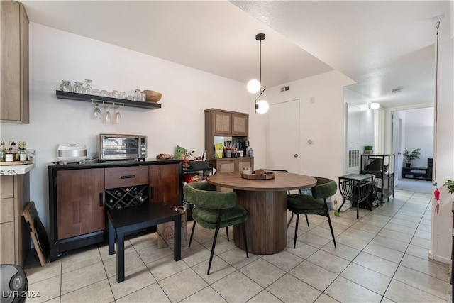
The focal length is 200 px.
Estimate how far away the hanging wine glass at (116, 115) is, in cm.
285.9
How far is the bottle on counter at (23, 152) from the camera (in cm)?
211.6
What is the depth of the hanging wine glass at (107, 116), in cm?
276.8
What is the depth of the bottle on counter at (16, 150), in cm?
199.5
